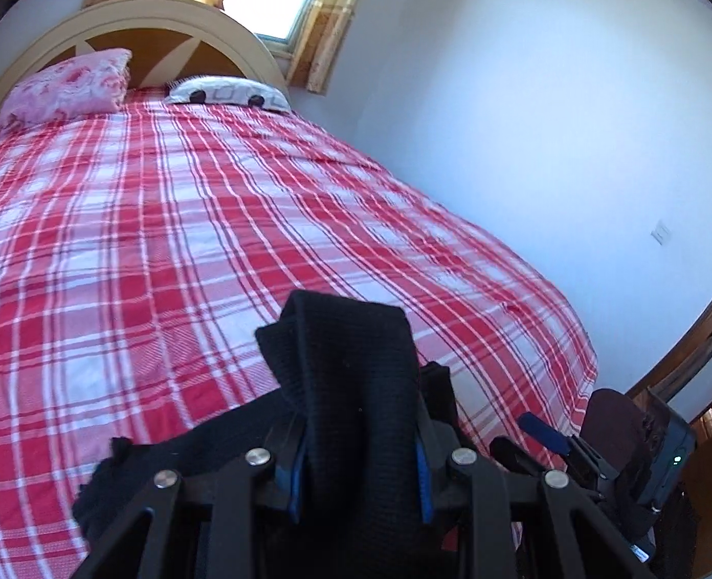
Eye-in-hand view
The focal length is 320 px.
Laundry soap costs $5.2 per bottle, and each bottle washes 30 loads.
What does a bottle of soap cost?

A bottle of soap costs $5.2.

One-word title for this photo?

Bedroom

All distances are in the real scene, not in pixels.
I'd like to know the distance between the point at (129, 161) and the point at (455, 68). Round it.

187cm

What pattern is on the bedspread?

Red and white plaid

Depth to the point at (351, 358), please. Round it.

11cm

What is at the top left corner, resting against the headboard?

A pink pillow

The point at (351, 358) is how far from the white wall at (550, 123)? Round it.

173cm

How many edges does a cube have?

A cube has 12 edges.

